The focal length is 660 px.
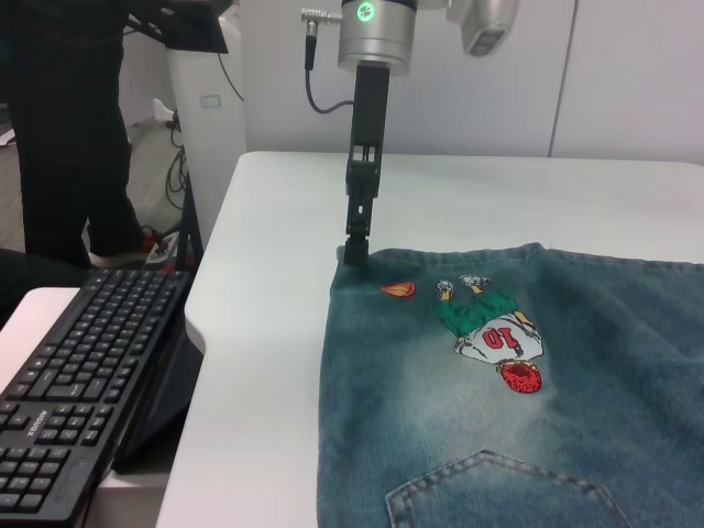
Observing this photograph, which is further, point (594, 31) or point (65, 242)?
point (65, 242)

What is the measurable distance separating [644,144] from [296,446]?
0.656 meters

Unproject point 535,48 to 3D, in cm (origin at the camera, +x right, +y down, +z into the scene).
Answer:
(20.9, -25.8, 79.7)

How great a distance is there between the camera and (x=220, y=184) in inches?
64.89

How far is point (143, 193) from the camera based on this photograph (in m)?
2.405

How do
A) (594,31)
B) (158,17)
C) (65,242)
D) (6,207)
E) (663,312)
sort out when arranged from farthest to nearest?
1. (6,207)
2. (65,242)
3. (158,17)
4. (594,31)
5. (663,312)

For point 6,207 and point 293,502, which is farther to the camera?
point 6,207

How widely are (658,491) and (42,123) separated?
1.543 m

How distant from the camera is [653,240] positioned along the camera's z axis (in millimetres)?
637

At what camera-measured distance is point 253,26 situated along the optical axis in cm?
78.9

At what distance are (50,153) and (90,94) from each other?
176 millimetres

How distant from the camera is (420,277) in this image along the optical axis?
0.576 m

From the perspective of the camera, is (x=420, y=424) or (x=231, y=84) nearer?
(x=420, y=424)

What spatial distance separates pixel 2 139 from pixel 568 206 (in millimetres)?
2849

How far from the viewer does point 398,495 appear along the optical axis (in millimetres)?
363

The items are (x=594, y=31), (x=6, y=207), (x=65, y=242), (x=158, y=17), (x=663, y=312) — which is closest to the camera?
(x=663, y=312)

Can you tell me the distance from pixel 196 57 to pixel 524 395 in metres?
1.290

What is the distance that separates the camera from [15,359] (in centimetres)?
74.8

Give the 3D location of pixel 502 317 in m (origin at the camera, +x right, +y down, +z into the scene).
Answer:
(0.112, 0.040, 0.521)

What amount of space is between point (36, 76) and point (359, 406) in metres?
1.368

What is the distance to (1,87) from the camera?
4.905 feet

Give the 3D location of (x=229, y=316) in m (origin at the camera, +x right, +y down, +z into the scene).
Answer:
(-0.103, 0.040, 0.527)

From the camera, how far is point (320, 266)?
1.952ft
